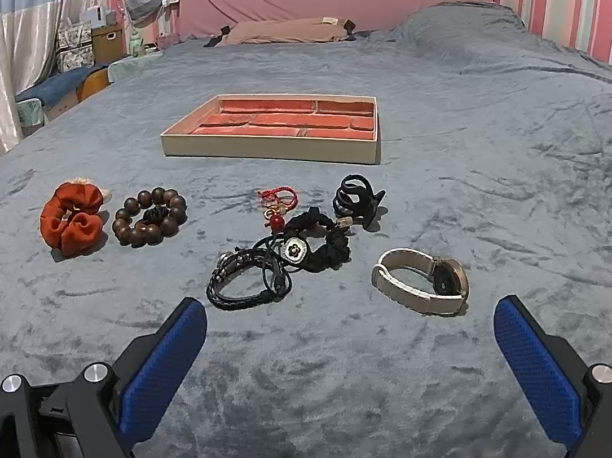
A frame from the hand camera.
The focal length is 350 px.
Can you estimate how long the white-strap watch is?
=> 81 millimetres
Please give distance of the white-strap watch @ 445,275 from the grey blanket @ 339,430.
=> 156 millimetres
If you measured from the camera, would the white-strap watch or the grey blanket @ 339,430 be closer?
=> the grey blanket
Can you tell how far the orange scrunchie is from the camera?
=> 281 millimetres
